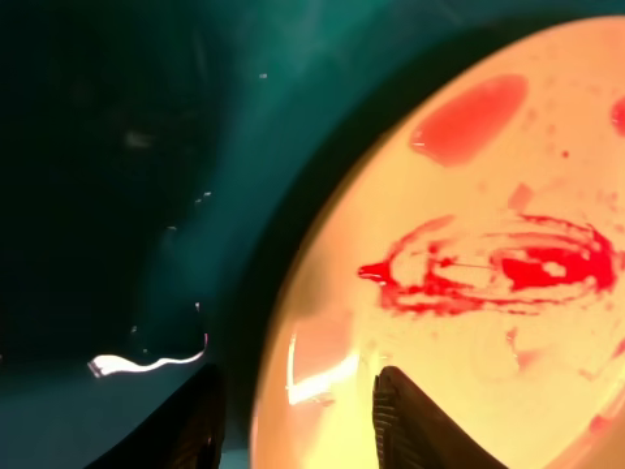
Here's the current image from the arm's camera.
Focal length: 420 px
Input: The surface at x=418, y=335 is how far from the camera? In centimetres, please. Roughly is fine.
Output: 11 cm
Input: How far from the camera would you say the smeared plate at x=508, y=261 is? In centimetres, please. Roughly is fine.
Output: 12 cm
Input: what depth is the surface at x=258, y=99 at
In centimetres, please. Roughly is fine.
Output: 8 cm
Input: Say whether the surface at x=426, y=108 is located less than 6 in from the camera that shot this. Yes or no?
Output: yes
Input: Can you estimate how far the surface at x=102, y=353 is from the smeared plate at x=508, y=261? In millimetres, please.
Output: 104 mm
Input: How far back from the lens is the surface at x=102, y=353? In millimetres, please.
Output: 84 mm
